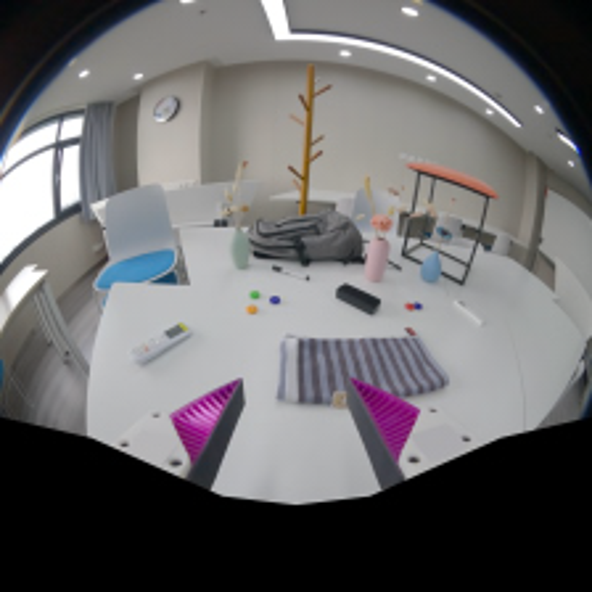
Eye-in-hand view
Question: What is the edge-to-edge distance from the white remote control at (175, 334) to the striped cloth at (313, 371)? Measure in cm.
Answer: 21.5 cm

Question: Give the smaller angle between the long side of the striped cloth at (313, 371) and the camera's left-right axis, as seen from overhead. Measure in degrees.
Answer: 1°

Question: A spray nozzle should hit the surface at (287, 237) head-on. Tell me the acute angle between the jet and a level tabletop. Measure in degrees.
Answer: 54°

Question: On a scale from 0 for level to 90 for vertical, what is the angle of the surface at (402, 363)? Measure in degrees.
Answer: 3°

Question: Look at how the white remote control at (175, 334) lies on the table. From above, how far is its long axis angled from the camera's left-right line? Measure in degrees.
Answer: 55°

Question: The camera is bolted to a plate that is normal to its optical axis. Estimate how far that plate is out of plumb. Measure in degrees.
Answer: 33°

